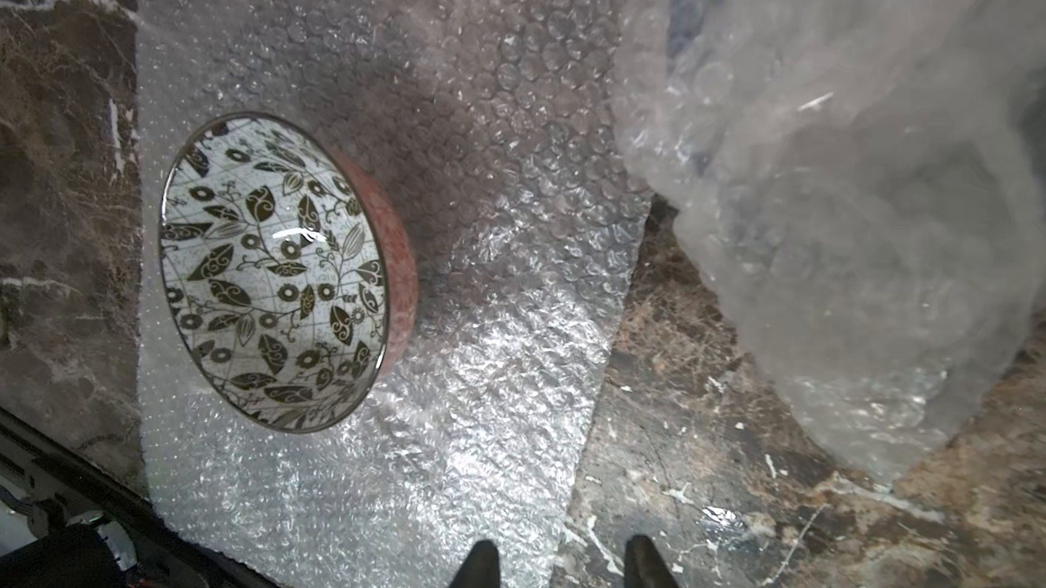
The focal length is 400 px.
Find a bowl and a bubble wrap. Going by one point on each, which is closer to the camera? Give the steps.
Bowl: pixel (284, 250), depth: about 20.8 cm
Bubble wrap: pixel (441, 74), depth: about 18.7 cm
Compare the depths: 18.7 < 20.8
Closer: bubble wrap
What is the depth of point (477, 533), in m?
0.225
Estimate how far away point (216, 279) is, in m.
0.190
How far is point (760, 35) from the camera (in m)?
0.095
